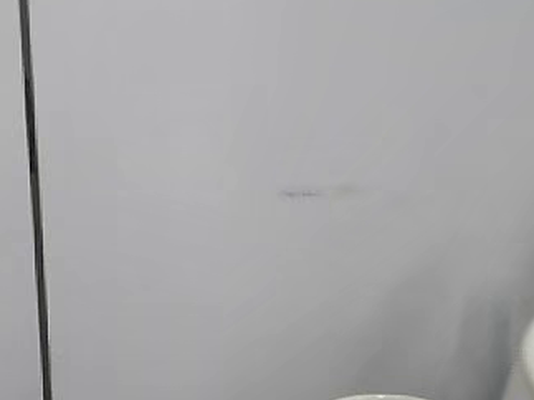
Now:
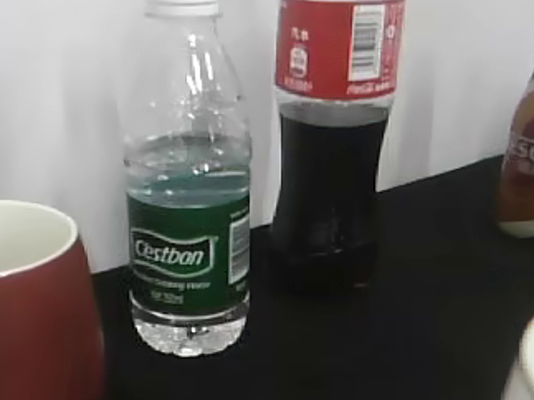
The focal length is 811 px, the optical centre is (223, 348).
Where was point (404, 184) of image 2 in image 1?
out of view
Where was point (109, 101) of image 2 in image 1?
[506, 311]
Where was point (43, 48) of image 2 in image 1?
[457, 262]
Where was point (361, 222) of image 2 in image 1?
out of view
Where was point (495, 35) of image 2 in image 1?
out of view
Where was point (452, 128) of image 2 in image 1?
out of view
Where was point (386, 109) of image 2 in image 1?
out of view
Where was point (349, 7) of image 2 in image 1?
out of view
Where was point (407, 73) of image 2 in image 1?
out of view
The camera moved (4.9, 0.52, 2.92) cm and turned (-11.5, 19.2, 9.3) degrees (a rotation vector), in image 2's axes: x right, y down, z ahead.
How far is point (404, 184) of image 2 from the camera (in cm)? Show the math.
In image 1: out of view, so can't triangulate
Estimated depth ≈ 57.0 cm
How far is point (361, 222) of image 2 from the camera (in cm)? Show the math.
In image 1: out of view, so can't triangulate
Estimated depth ≈ 40.8 cm
